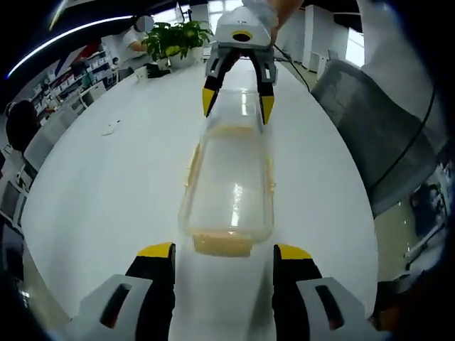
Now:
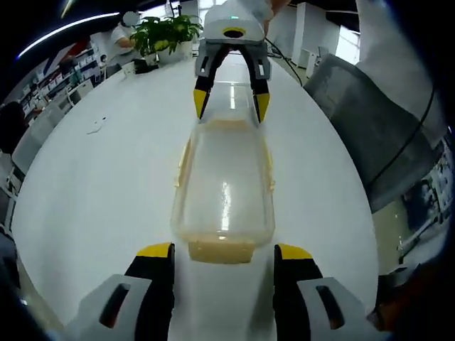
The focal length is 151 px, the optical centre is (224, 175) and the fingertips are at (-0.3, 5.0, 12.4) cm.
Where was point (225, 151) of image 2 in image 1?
[232, 155]
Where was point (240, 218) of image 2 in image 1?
[242, 216]
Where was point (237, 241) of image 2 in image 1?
[238, 236]
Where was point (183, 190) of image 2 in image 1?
[191, 188]
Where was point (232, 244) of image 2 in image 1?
[233, 238]
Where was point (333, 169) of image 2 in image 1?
[334, 172]
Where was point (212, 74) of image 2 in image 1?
[221, 75]
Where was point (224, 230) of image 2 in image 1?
[226, 226]
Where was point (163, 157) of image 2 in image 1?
[174, 159]
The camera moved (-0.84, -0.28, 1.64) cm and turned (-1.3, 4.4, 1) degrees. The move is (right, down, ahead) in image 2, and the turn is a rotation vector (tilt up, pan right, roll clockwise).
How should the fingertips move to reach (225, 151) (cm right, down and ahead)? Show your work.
In image 1: (232, 155)
Lens distortion: small
Without the rotation = (232, 155) rotated by (1.3, -4.4, -1) degrees = (220, 151)
Shift in x = 220 - 225 = -5 px, too small to triangulate
Depth: about 21.4 cm
Right of the camera: about 0.0 cm
Down from the camera: about -3.5 cm
Offset = (right, down, depth) - fingertips = (0.0, -3.5, 21.4) - (-0.3, 5.0, 12.4) = (0.3, -8.5, 9.0) cm
Would closing now pinch that exact spot? no
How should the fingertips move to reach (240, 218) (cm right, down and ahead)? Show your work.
In image 1: (242, 216)
Lens distortion: small
Without the rotation = (242, 216) rotated by (1.3, -4.4, -1) degrees = (231, 212)
Shift in x = 231 - 240 = -9 px, too small to triangulate
Depth: about 16.0 cm
Right of the camera = (x - centre x) * depth / focal length = (240 - 224) * 16.0 / 151 = 1.7 cm
Down from the camera = (y - centre y) * depth / focal length = (218 - 175) * 16.0 / 151 = 4.6 cm
Offset = (right, down, depth) - fingertips = (1.7, 4.6, 16.0) - (-0.3, 5.0, 12.4) = (2.0, -0.4, 3.6) cm
Would closing now pinch that exact spot? no
